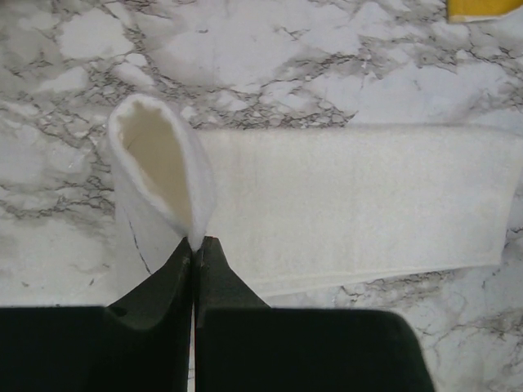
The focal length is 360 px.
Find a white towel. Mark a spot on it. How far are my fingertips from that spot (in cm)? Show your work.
Where the fingertips would meet: at (198, 244), depth ≈ 14.9 cm
White towel: at (355, 204), depth ≈ 35.7 cm
Forward = object depth − fingertip depth = 35.7 − 14.9 = 20.8 cm
Right of the fingertips ≈ 14.9 cm
Down from the fingertips ≈ -1.4 cm
Straight-line distance = √(forward² + right² + down²) = √(20.8² + 14.9² + (-1.4)²) = 25.6 cm
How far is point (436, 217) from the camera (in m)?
0.378
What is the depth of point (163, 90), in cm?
30.7
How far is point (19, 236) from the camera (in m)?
0.300
